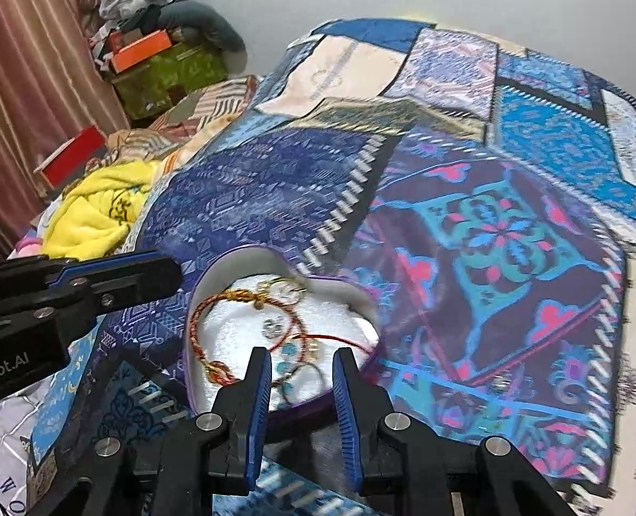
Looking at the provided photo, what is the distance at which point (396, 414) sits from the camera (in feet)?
0.257

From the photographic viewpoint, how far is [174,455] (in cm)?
5.9

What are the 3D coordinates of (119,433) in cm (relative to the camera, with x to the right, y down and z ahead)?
(-11.0, 9.7, 14.2)

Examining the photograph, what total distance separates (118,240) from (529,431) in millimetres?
509

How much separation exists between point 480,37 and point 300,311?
0.725 m

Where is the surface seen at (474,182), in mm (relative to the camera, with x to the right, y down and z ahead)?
(116, -57, 223)

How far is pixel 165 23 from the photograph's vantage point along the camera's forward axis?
1135mm

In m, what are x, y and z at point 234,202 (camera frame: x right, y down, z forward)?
(-0.065, -0.044, 0.254)

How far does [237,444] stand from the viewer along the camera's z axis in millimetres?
68

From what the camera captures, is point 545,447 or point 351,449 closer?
point 351,449

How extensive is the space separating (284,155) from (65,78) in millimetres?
1806

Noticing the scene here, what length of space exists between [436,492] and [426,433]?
0.019 m

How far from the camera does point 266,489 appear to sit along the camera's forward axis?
128mm

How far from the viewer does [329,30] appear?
58.5 centimetres

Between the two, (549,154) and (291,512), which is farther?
(549,154)

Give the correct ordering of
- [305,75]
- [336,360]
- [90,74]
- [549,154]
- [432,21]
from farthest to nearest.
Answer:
[90,74], [432,21], [305,75], [549,154], [336,360]

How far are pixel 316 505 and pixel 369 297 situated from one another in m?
0.104

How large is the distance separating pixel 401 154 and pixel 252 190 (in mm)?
123

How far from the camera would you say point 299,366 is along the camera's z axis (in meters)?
0.150

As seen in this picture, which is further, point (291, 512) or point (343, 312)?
point (343, 312)

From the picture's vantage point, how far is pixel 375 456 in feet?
0.224

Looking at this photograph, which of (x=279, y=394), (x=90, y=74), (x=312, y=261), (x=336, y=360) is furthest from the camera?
(x=90, y=74)

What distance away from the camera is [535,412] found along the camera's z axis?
0.136 meters
